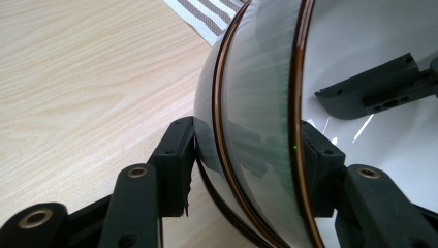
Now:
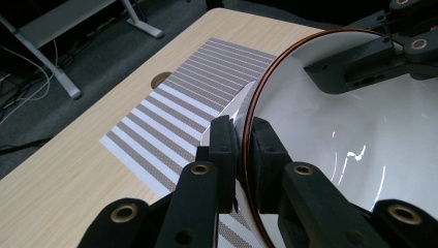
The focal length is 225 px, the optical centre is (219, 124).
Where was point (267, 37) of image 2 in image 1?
out of view
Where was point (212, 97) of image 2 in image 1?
out of view
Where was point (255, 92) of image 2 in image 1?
moved
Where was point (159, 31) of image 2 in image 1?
out of view
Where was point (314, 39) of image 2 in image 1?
moved
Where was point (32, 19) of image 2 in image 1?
out of view
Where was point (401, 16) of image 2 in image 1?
moved
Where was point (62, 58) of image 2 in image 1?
out of view
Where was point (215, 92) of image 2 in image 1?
out of view
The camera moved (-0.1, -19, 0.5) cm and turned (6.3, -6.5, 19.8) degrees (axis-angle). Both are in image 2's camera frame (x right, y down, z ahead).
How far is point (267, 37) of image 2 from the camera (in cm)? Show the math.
Match in image 1: out of view, so can't triangulate
Depth by eye ~ 43.8 cm
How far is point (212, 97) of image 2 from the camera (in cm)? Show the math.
Match in image 1: out of view, so can't triangulate
Depth by eye ~ 37.5 cm
